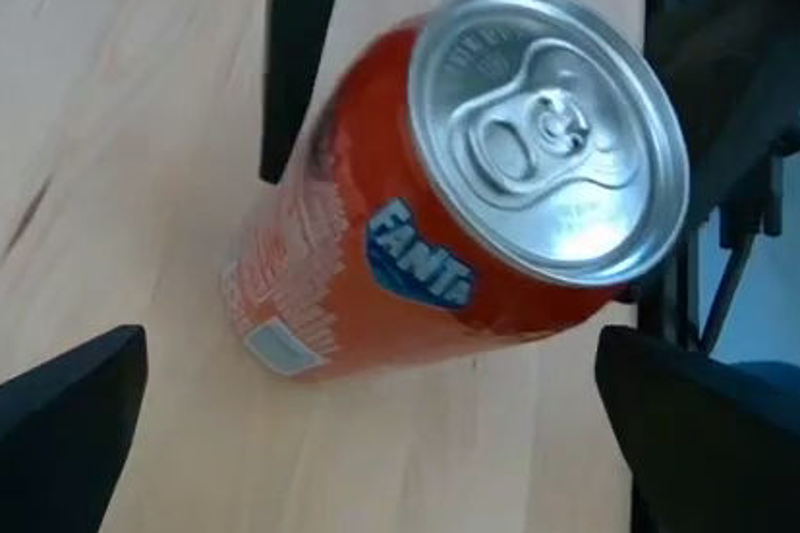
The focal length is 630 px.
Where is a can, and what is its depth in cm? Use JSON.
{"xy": [472, 207], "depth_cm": 9.6}
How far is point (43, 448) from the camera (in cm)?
7.4
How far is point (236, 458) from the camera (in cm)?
19.0
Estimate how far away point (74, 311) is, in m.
0.187
